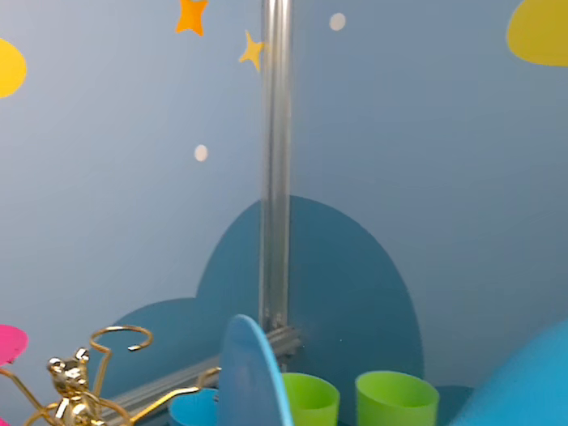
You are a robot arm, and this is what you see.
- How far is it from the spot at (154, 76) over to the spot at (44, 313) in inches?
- 13.6 inches
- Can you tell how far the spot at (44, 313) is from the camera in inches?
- 26.1 inches
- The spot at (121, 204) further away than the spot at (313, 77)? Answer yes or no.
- no
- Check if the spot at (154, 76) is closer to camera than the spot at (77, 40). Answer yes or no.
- no
